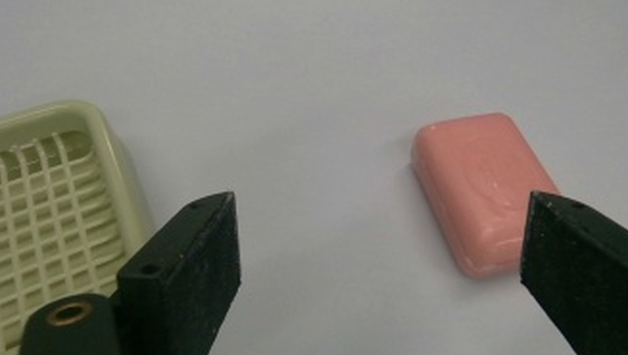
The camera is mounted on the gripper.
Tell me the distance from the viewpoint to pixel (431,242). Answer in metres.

The estimated depth of pixel (431,242) from the camera is 0.197 metres.

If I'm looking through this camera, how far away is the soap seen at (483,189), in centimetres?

Along the camera's viewing axis, the soap seen at (483,189) is 18.2 centimetres out.

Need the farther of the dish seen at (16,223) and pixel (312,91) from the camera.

In terms of distance to the camera, between the dish seen at (16,223) and pixel (312,91) the larger belongs to pixel (312,91).

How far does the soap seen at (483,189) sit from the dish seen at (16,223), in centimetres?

The direct distance between the dish seen at (16,223) and the soap seen at (483,189) works out to 20.7 centimetres.

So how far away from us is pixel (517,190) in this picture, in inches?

From the viewpoint of this photo, pixel (517,190) is 7.1 inches away.

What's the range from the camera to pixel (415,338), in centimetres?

Relative to the camera, pixel (415,338) sits at a depth of 17.1 centimetres.

